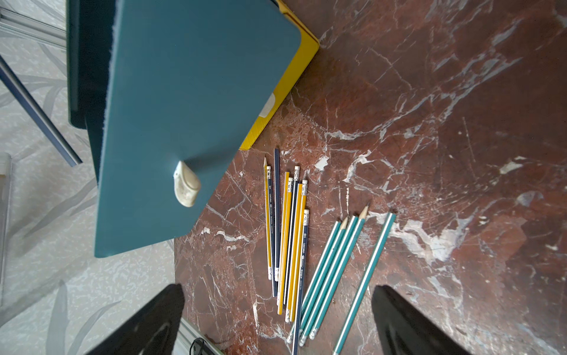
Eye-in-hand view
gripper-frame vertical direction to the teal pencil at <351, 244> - down
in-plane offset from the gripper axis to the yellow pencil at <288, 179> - right by 0.6 in and down by 1.7 in
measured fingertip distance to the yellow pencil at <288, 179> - 7.9 in
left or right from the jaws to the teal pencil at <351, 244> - right
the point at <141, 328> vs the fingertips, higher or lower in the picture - lower
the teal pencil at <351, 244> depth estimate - 8.8 in
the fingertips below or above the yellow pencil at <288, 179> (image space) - below
